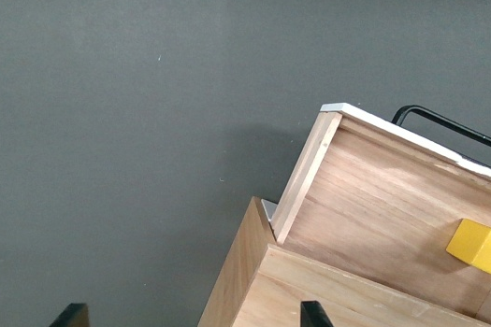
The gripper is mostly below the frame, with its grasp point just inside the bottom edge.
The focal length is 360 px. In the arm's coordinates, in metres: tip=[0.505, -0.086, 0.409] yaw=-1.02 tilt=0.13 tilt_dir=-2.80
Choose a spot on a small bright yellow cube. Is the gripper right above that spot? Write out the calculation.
Small bright yellow cube: at (484, 248)
Where the gripper would land: (219, 173)
Offset right in the picture ≈ 0.301 m
Offset up in the picture ≈ -0.059 m
Picture right, in the arm's axes = (cos(yaw), sin(yaw)) = (cos(-1.02), sin(-1.02)) = (0.523, -0.852)
Picture up, in the arm's axes = (-sin(yaw), cos(yaw)) = (0.852, 0.523)
Move = offset right × picture right + offset up × picture up = 0.301 × (0.523, -0.852) + (-0.059) × (0.852, 0.523) = (0.107, -0.287) m
Goal = tip + move = (0.505, -0.086) + (0.107, -0.287) = (0.612, -0.373) m
Length of the move = √(0.107² + (-0.287)²) = 0.306 m
Lined up (within 0.02 m)? 0.306 ≥ 0.02, so no
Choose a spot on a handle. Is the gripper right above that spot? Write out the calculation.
Handle: at (420, 110)
Where the gripper would land: (219, 173)
Offset right in the picture ≈ 0.224 m
Offset up in the picture ≈ 0.092 m
Picture right, in the arm's axes = (cos(yaw), sin(yaw)) = (cos(-1.02), sin(-1.02)) = (0.523, -0.852)
Picture up, in the arm's axes = (-sin(yaw), cos(yaw)) = (0.852, 0.523)
Move = offset right × picture right + offset up × picture up = 0.224 × (0.523, -0.852) + 0.092 × (0.852, 0.523) = (0.196, -0.143) m
Goal = tip + move = (0.505, -0.086) + (0.196, -0.143) = (0.701, -0.229) m
Length of the move = √(0.196² + (-0.143)²) = 0.243 m
Lined up (within 0.02 m)? 0.243 ≥ 0.02, so no
